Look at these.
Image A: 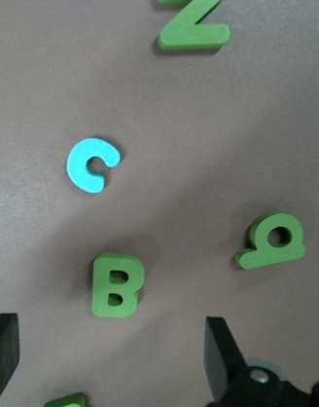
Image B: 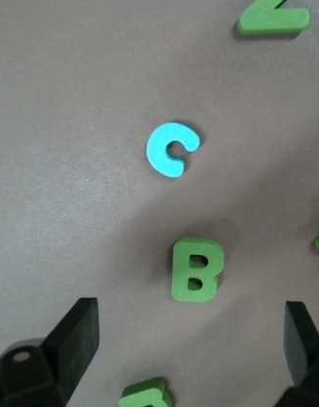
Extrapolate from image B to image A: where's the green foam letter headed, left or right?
left
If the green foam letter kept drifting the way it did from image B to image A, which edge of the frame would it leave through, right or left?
left
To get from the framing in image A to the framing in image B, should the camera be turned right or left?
left
